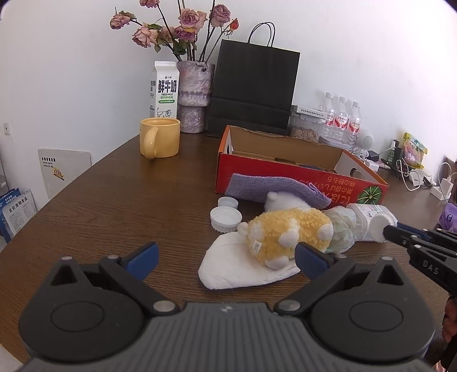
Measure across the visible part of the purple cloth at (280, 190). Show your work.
Real size ≈ 13.0 cm
Edge pixels: (228, 185), (325, 195)
Apparent size = √((325 − 228)² + (195 − 185)²) = 98 px
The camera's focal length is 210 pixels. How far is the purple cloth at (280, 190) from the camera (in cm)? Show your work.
Depth = focal length × real size / apparent size = 210 × 13.0 / 98 = 27.9 cm
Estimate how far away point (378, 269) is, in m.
0.072
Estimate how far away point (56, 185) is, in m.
0.920
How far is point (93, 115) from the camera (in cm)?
75.2
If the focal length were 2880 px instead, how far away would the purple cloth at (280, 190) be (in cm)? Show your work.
Depth = focal length × real size / apparent size = 2880 × 13.0 / 98 = 382.0 cm
